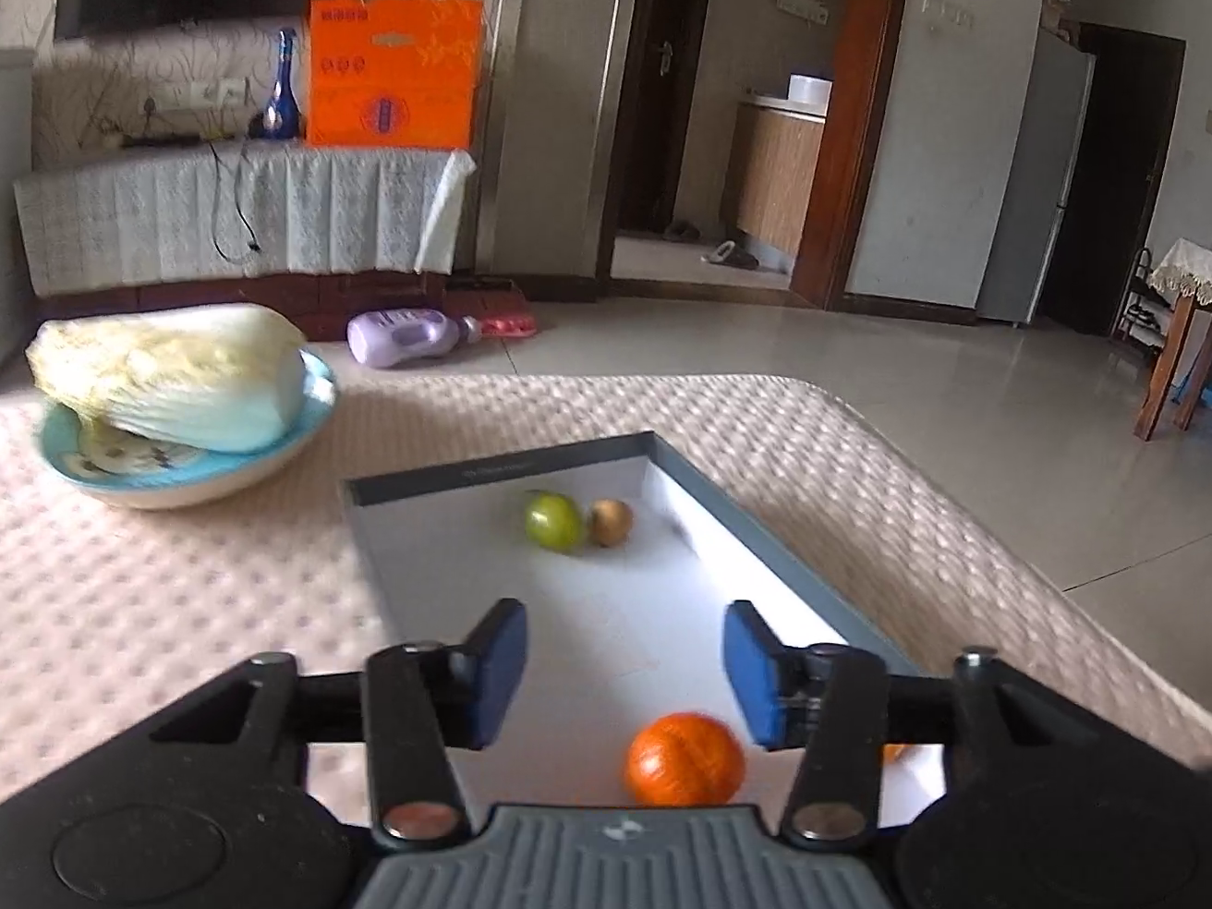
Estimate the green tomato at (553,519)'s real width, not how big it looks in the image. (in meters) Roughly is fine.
0.03 meters

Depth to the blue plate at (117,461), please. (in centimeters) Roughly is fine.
34 centimeters

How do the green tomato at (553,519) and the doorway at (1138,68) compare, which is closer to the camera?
the green tomato

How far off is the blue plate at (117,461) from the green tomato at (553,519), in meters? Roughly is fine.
0.28 meters

